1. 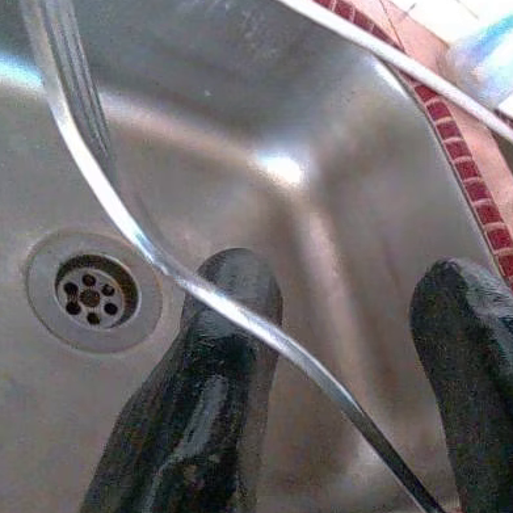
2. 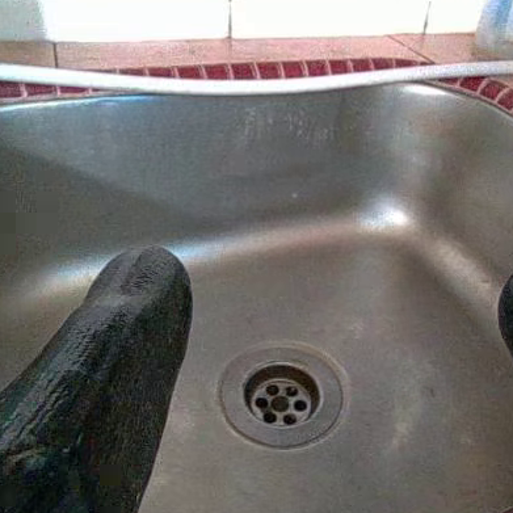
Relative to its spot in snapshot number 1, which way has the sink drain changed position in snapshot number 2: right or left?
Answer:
right
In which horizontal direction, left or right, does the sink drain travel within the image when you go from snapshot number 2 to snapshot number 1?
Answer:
left
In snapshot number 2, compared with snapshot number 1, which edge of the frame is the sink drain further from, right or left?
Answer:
left
